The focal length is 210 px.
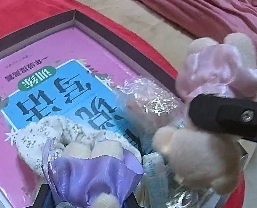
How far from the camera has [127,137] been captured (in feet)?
0.72

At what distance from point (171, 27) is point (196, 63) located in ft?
0.93

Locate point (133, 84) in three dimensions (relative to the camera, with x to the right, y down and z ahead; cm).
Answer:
(0.5, -2.0, 21.9)

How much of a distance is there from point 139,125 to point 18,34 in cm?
19.0

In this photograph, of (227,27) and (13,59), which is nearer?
(13,59)

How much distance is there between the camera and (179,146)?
4.58 inches

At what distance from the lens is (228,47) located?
0.406ft

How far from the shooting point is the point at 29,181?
0.554 ft

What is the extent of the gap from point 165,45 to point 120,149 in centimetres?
26.1

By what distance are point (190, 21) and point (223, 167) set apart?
1.100 ft

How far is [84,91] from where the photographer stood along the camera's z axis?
24.1cm

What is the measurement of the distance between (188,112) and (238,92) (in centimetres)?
3.4

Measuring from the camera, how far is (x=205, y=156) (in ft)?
0.35

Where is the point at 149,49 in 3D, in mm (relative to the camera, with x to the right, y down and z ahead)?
(32, -77, 299)

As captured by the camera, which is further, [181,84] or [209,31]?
[209,31]

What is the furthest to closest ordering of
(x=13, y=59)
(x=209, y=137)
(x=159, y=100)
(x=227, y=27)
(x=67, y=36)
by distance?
1. (x=227, y=27)
2. (x=67, y=36)
3. (x=13, y=59)
4. (x=159, y=100)
5. (x=209, y=137)

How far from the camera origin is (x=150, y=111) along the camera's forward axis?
0.20 metres

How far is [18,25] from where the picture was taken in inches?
11.53

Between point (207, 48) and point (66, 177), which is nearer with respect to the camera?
point (66, 177)

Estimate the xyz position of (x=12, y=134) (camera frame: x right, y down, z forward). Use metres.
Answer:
(-0.113, 0.029, 0.189)

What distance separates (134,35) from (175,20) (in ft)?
0.41

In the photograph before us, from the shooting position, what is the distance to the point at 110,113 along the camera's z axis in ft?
0.76

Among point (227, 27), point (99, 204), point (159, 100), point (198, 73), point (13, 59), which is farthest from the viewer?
point (227, 27)
